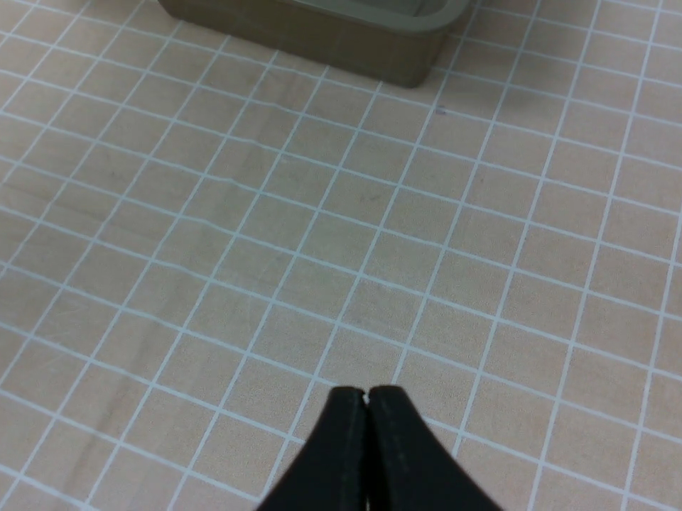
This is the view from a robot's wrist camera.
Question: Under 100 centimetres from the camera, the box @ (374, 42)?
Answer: Yes

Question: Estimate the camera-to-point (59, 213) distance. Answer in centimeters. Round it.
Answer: That's 49 centimetres.

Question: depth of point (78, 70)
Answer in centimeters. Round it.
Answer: Its depth is about 56 centimetres.

